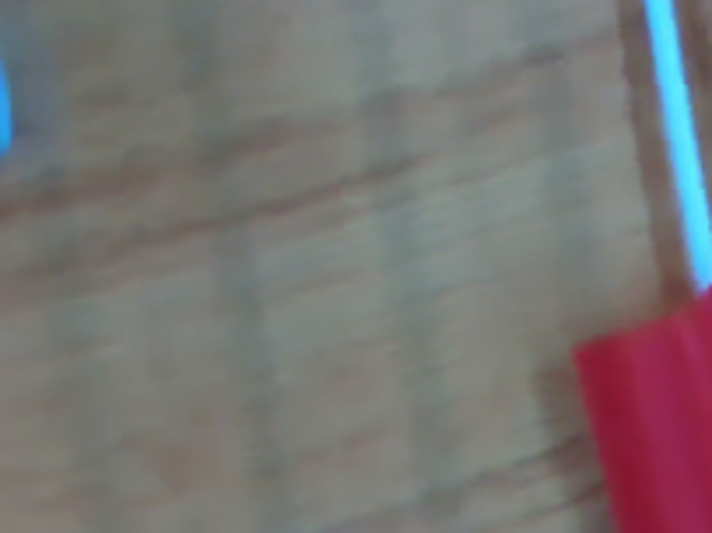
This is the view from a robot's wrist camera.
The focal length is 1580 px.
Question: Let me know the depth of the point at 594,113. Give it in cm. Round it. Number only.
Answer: 36

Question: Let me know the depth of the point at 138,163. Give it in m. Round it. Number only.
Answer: 0.37

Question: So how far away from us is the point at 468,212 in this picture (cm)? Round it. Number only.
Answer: 37

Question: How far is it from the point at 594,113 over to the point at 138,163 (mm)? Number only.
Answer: 106

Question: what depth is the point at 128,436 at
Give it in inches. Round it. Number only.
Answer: 15

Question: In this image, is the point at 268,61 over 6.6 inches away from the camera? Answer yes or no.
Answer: yes

